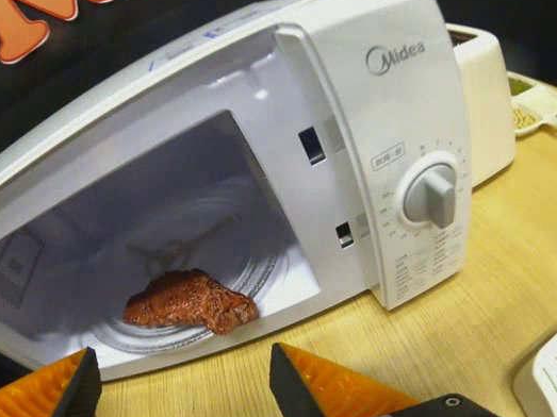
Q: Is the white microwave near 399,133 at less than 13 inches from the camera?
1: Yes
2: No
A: 1
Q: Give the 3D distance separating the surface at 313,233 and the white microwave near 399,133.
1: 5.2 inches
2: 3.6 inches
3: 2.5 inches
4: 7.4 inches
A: 2
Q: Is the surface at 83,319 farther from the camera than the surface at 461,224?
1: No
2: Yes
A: 2
